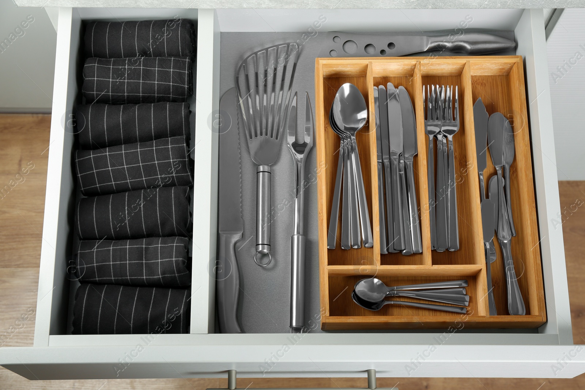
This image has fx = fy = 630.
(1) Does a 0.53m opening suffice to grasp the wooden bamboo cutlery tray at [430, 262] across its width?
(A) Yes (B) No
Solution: A
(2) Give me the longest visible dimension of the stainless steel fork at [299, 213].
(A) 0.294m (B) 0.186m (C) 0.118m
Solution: A
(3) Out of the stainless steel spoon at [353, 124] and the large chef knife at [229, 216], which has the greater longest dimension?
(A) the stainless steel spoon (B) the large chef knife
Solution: B
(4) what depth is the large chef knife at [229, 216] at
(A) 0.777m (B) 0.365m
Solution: A
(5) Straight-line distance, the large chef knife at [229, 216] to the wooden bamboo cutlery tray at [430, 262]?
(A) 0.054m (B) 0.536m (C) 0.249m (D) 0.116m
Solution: C
